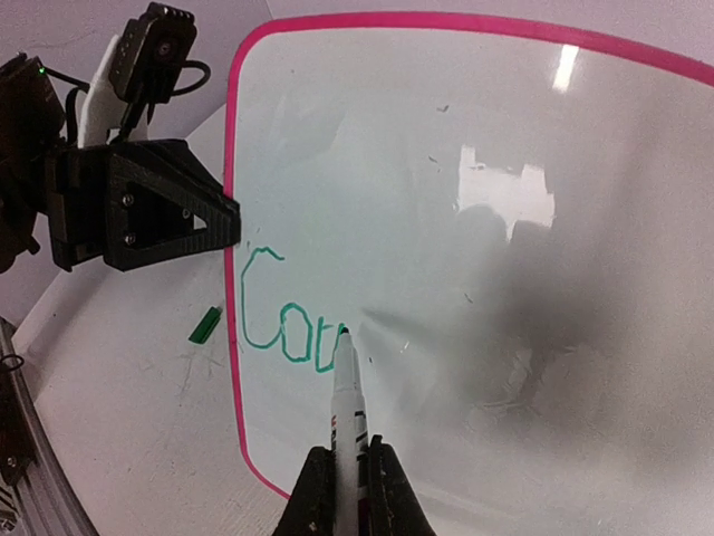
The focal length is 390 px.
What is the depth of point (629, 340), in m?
0.100
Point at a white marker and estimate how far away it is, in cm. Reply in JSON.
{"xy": [347, 402], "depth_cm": 11.1}
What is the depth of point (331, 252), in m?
0.152
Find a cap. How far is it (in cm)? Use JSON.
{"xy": [204, 325], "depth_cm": 37.2}
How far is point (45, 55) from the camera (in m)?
0.391
